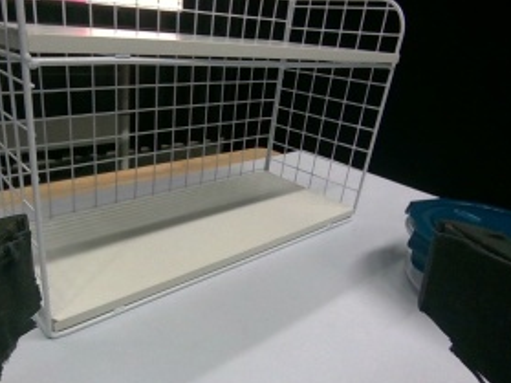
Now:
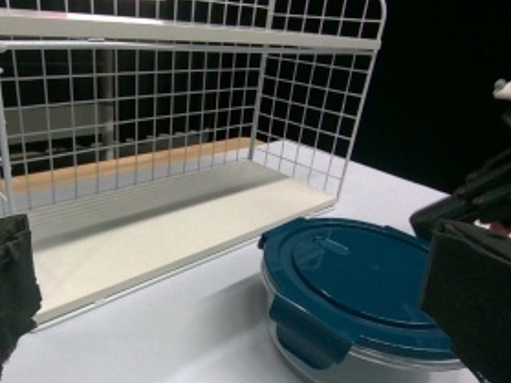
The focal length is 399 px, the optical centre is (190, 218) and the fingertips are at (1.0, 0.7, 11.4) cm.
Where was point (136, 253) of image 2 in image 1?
[154, 262]
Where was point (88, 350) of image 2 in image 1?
[107, 358]
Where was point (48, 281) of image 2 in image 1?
[68, 289]
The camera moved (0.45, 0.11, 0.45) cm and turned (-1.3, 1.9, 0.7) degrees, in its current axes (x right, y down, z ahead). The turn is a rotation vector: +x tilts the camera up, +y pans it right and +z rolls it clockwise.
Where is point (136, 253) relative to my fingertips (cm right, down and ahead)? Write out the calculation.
In image 1: (154, 262)
Lens distortion: small
Corrected for the turn = (154, 262) rotated by (1.3, -1.9, -0.7) degrees = (141, 254)
Shift in x = 141 - 136 = 5 px, too small to triangulate
Depth by eye ≈ 35.7 cm
Right of the camera = (x - centre x) · depth / focal length = (136 - 190) · 35.7 / 399 = -4.8 cm
Down from the camera = (y - centre y) · depth / focal length = (253 - 218) · 35.7 / 399 = 3.1 cm
Offset = (right, down, depth) - fingertips = (-4.8, 3.1, 35.7) - (1.0, 0.7, 11.4) = (-5.8, 2.4, 24.3) cm
If I closed now, would that point be between the fingertips? no
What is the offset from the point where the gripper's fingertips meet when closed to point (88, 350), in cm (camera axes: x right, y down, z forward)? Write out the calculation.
In image 1: (107, 358)
Lens distortion: small
Corrected for the turn = (107, 358) rotated by (1.3, -1.9, -0.7) degrees = (95, 350)
Shift in x = 95 - 88 = 7 px, too small to triangulate
Depth by eye ≈ 27.1 cm
Right of the camera = (x - centre x) · depth / focal length = (88 - 190) · 27.1 / 399 = -6.9 cm
Down from the camera = (y - centre y) · depth / focal length = (350 - 218) · 27.1 / 399 = 9.0 cm
Offset = (right, down, depth) - fingertips = (-6.9, 9.0, 27.1) - (1.0, 0.7, 11.4) = (-7.9, 8.3, 15.7) cm
If I closed now, would that point be between the fingertips? no
